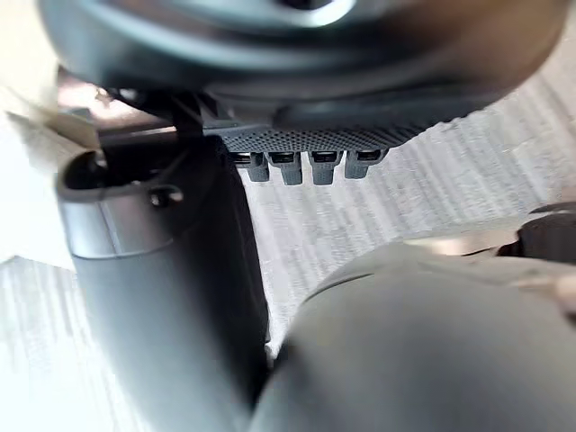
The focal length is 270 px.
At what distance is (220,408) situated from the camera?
2.38 inches

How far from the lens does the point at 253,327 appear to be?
6.4 centimetres

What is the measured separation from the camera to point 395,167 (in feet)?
1.922

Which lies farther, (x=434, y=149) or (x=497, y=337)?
(x=434, y=149)

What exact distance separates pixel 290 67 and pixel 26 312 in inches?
58.58

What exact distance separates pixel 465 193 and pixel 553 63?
305 millimetres

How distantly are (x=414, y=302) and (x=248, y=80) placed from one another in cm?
7.0

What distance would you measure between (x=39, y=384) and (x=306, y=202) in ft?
3.917

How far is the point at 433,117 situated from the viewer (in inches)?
2.36

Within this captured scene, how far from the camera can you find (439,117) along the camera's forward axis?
0.198 ft

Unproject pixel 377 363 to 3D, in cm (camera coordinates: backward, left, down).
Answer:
(-6.8, -2.1, 3.6)

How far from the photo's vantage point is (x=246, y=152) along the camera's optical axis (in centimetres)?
7.8

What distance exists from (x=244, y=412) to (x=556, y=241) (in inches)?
7.23

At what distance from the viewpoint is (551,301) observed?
8.0cm

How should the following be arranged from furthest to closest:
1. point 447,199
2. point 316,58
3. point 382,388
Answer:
point 447,199 → point 382,388 → point 316,58

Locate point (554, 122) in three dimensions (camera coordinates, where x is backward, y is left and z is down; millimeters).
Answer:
(-507, -494, -184)

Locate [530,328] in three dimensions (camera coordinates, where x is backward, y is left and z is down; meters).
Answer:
(-0.069, -0.061, 0.028)

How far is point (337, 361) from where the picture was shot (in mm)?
70

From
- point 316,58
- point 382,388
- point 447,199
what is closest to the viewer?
point 316,58

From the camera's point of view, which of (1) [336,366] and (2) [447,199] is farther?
(2) [447,199]

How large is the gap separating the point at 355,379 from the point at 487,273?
0.186 ft

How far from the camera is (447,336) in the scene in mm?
71

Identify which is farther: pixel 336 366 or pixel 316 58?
pixel 336 366
